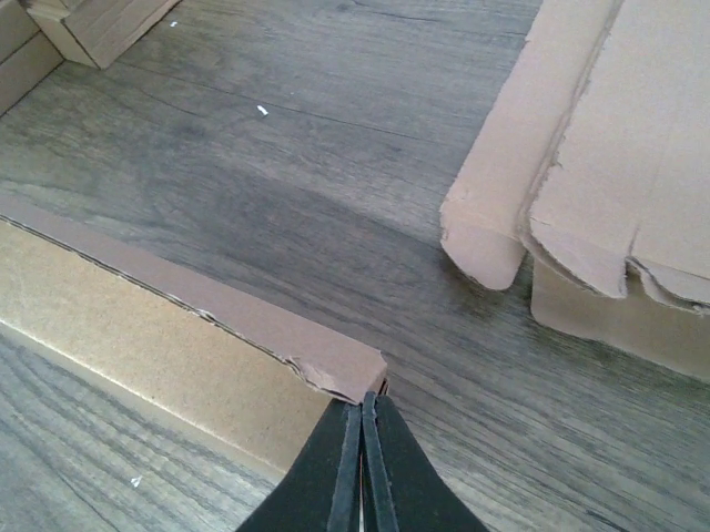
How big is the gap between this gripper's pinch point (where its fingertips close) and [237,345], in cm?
3.9

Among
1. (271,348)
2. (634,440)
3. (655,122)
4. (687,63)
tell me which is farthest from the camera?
(687,63)

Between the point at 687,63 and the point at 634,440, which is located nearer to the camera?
the point at 634,440

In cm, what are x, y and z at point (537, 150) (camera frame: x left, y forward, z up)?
(-12.5, 29.1, 7.8)

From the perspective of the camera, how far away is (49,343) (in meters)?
0.125

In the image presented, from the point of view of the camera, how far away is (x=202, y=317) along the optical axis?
117mm

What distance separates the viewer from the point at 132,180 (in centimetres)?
34.3

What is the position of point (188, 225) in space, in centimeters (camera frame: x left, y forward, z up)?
(11.9, 31.2, 2.9)

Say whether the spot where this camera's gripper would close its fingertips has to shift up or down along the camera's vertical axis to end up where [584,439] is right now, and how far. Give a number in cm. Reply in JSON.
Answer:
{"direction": "down", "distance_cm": 5.1}

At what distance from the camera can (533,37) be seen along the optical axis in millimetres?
347

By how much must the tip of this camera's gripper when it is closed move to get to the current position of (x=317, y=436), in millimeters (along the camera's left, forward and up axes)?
(8, -22, 5)

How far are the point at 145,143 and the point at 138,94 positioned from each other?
69 mm

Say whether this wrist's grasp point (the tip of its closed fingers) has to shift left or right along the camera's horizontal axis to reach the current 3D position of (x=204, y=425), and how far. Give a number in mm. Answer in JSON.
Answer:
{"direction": "left", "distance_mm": 39}

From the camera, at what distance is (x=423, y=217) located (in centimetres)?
28.5

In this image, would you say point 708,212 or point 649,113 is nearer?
point 708,212

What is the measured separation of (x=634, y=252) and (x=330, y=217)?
18.5 centimetres

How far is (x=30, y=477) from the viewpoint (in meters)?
0.242

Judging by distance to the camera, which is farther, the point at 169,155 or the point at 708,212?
the point at 169,155

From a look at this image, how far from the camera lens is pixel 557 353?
0.758ft

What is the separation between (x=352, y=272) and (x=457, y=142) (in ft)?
0.412

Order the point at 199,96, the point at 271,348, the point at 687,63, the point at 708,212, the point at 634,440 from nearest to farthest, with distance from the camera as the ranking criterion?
1. the point at 271,348
2. the point at 634,440
3. the point at 708,212
4. the point at 687,63
5. the point at 199,96

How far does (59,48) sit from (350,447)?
51.7 centimetres

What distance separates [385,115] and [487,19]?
0.139 metres

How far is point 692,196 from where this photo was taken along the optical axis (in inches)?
10.00

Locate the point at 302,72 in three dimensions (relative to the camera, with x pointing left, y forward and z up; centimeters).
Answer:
(4.4, 37.4, 16.8)

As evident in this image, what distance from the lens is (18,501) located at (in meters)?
0.237

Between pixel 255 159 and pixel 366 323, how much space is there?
16.3 cm
